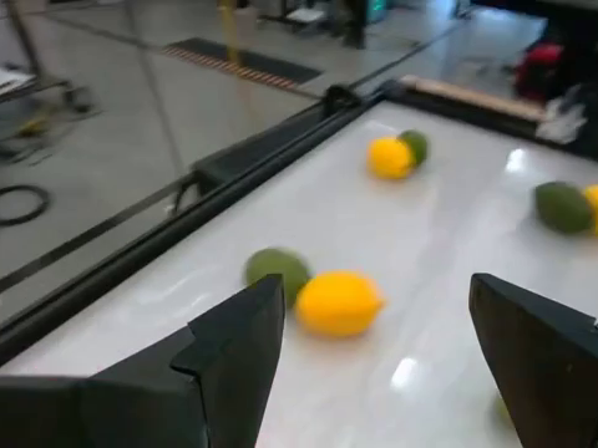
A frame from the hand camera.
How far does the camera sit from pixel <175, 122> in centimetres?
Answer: 251.0 cm
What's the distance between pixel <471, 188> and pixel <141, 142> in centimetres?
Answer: 213.3 cm
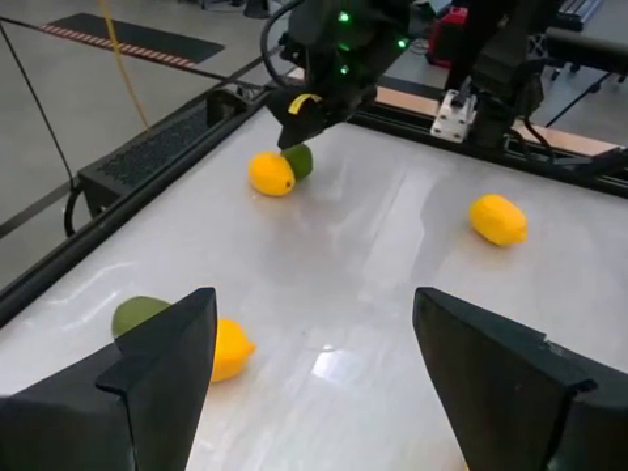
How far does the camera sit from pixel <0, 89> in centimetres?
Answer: 233.7 cm
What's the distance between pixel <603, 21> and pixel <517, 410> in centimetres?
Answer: 130.0 cm
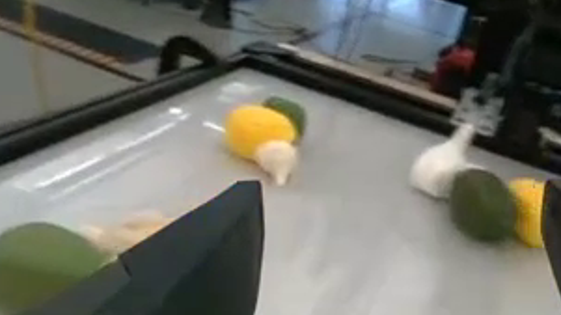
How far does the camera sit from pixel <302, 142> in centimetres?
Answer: 61.8 cm
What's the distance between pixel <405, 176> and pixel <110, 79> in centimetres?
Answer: 246.5 cm
